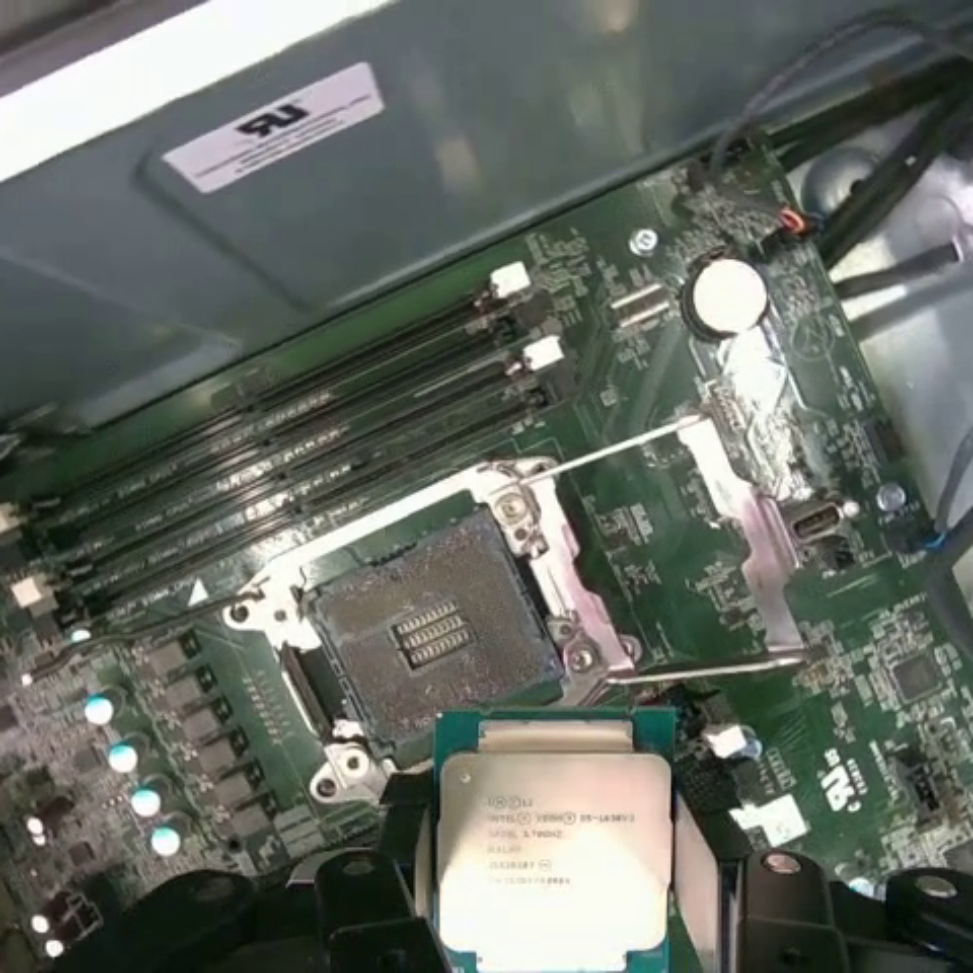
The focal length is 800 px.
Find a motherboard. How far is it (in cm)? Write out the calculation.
Location: (592, 467)
Endpoints: (3, 839), (927, 516)
Apparent size = √((927 - 3)² + (839 - 516)²) = 979 px
Real size ≈ 28.4 cm
Distance from the camera = focal length · real size / apparent size = 800 · 28.4 / 979 = 23.2 cm
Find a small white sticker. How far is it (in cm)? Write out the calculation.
Location: (298, 120)
Endpoints: (183, 175), (375, 83)
Apparent size = √((375 - 183)² + (175 - 83)²) = 213 px
Real size ≈ 3.0 cm
Distance from the camera = focal length · real size / apparent size = 800 · 3.0 / 213 = 11.3 cm
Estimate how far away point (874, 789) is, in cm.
23.7
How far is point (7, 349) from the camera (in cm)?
14.8
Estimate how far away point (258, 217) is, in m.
0.140
